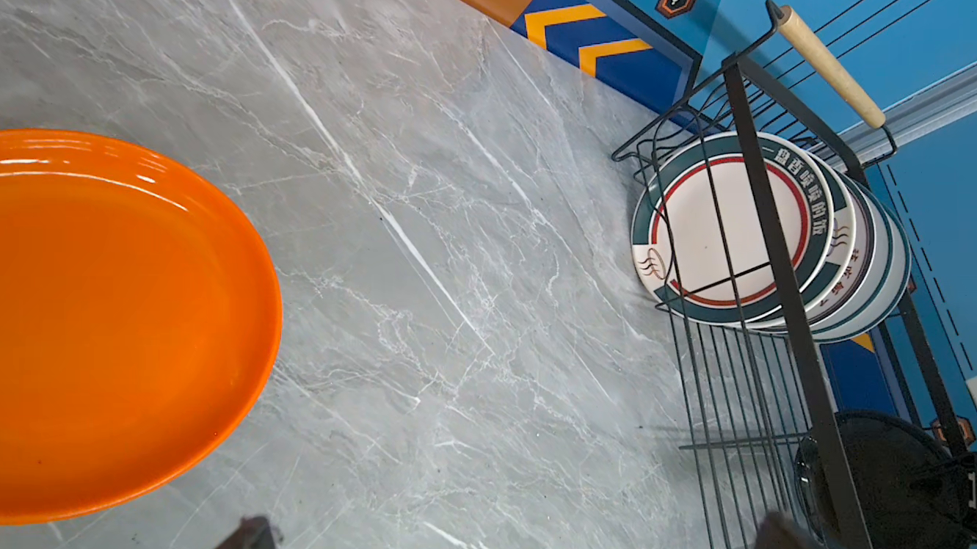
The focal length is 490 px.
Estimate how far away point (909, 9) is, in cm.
58.3
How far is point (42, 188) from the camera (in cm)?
21.7
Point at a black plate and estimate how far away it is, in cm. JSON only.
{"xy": [890, 492], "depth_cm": 49.2}
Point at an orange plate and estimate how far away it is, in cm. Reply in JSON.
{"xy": [45, 326], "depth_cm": 20.5}
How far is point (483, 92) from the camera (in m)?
0.455
